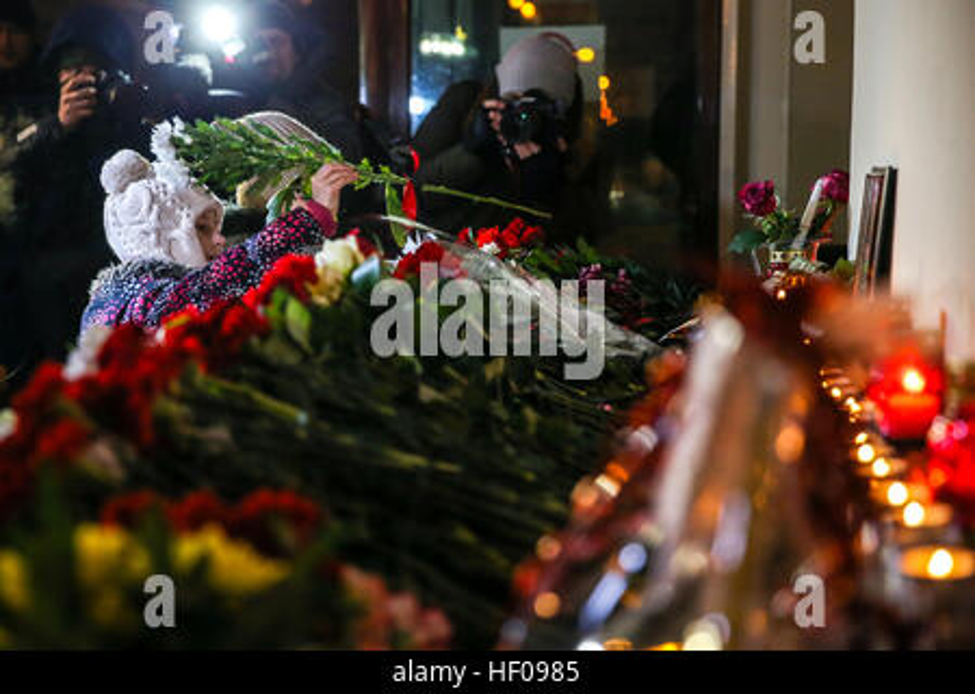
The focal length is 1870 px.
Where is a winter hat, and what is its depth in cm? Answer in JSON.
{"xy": [152, 211], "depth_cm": 322.8}
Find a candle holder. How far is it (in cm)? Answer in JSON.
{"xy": [906, 395], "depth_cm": 207.7}
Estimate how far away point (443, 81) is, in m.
5.13
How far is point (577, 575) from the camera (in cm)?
167.9
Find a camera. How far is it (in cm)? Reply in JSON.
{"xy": [531, 120], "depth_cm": 466.4}
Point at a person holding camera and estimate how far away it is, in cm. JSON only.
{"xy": [510, 144], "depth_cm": 468.1}
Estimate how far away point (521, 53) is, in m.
4.97
